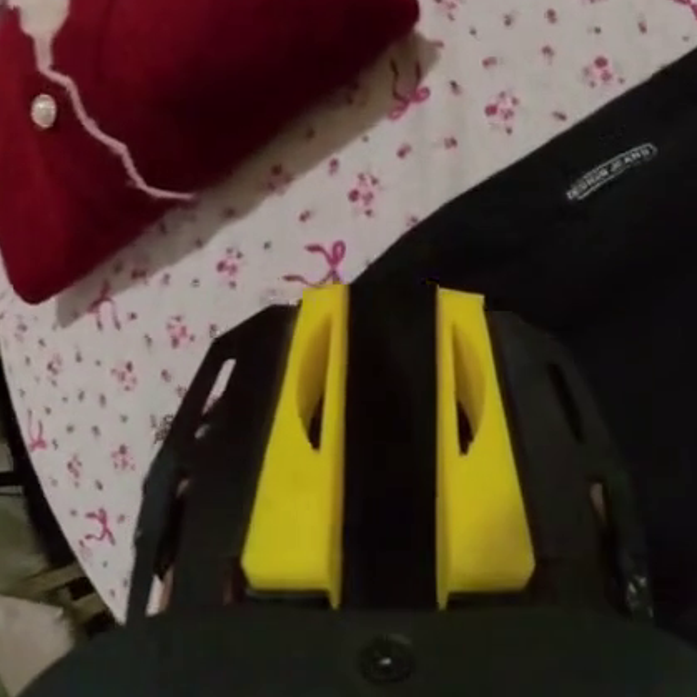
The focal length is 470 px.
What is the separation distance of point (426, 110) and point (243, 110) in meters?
0.076

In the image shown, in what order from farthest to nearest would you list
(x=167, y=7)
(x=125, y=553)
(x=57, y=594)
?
(x=57, y=594) > (x=125, y=553) > (x=167, y=7)

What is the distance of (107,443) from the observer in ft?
0.793

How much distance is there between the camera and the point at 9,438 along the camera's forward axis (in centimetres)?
119.9

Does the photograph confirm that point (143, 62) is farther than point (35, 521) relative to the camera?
No

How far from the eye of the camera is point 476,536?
0.067m

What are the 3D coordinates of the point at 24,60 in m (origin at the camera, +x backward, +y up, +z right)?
(-0.161, 0.126, -0.154)

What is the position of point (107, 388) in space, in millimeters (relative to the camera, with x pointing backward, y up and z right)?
(-241, -24, -133)

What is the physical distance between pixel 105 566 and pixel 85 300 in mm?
157

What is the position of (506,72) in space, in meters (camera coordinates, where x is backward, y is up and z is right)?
(-0.164, 0.114, 0.064)

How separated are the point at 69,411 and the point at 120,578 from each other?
10.2 centimetres

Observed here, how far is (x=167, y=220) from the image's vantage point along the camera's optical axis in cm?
22.3

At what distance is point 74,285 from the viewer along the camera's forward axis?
25.1 cm

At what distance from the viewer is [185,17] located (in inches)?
5.59

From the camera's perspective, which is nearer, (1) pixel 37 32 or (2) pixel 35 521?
(1) pixel 37 32

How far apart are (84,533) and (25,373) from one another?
109 mm

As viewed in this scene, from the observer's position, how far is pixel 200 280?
21.6 cm

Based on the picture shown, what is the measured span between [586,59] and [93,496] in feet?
1.099

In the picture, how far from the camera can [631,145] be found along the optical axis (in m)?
0.139

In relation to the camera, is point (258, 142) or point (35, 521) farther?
point (35, 521)

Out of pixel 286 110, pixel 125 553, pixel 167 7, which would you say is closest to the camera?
pixel 167 7

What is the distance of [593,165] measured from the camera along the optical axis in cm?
14.6

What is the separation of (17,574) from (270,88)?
4.581ft
